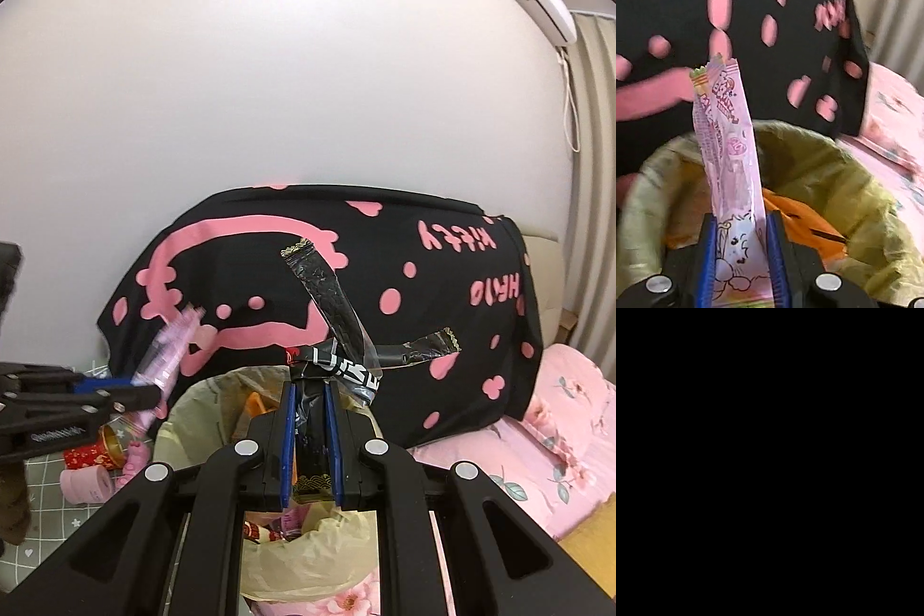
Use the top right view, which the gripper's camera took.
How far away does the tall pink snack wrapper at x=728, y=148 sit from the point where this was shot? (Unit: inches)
The depth is 5.1 in.
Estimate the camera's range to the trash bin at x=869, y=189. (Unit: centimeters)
Its depth is about 27.1 cm.
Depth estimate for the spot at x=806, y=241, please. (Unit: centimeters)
About 24.9 cm from the camera.
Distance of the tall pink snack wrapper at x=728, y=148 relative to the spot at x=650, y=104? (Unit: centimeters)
About 19.3 cm, straight-line.
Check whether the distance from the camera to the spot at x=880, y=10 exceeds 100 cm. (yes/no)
yes
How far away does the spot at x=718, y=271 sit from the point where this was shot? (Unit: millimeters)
Approximately 119 mm.
